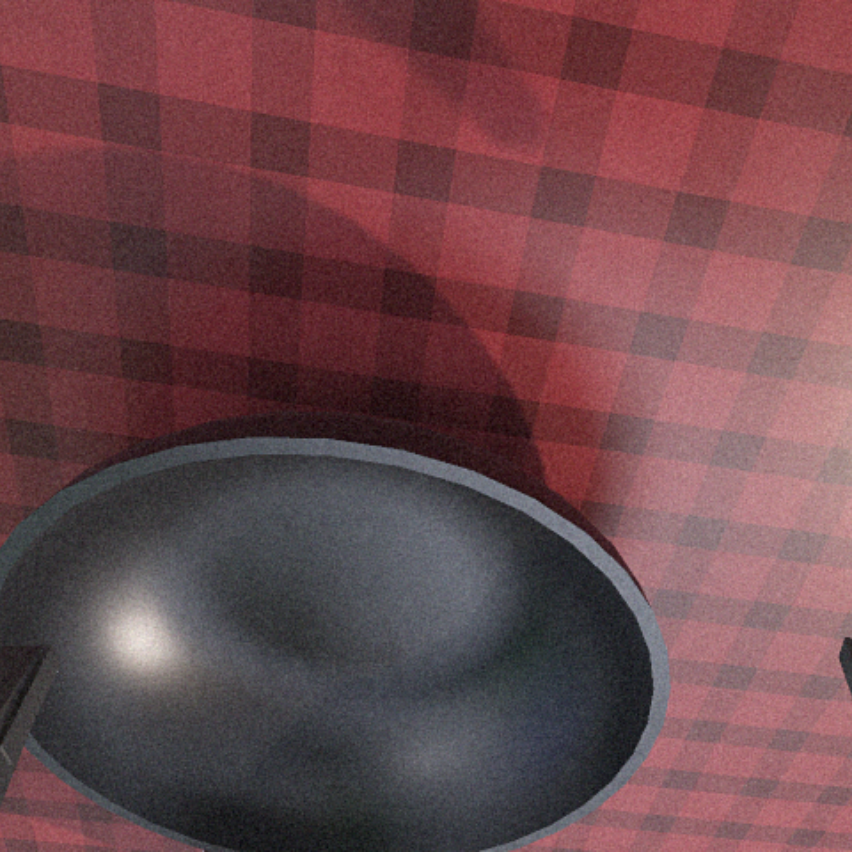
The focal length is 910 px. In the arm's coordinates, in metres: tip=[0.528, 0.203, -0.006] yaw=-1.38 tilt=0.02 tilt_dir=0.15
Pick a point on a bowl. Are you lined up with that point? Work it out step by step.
Bowl: pixel (329, 639)
Where the gripper would land: (464, 460)
Offset right in the image ~ -0.033 m
Offset up in the image ~ -0.058 m
Image right, in the arm's axes = (cos(yaw), sin(yaw)) = (cos(-1.38), sin(-1.38)) = (0.190, -0.982)
Image up, in the arm's axes = (-sin(yaw), cos(yaw)) = (0.982, 0.190)
Move = offset right * image right + offset up * image up = -0.033 * (0.190, -0.982) + (-0.058) * (0.982, 0.190) = (-0.063, 0.021) m
Goal = tip + move = (0.528, 0.203) + (-0.063, 0.021) = (0.465, 0.224) m
Distance to move = sqrt((-0.063)**2 + 0.021**2) = 0.066 m
Lined up (within 0.02 m)? 0.066 >= 0.02, so no
